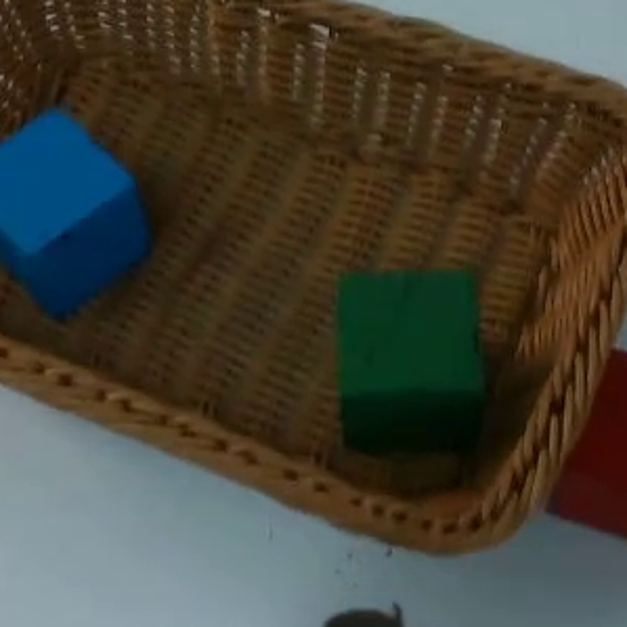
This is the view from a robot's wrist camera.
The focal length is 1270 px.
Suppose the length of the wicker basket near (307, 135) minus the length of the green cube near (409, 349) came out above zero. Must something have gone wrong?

No.

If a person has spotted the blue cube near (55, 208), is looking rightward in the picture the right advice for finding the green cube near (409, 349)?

Yes.

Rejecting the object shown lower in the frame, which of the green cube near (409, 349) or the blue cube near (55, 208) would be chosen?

The blue cube.

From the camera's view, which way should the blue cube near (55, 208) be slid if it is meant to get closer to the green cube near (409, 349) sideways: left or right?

Right.

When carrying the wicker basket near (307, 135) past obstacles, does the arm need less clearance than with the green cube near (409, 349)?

No.

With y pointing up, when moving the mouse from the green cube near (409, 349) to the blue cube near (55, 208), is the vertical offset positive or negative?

Positive.

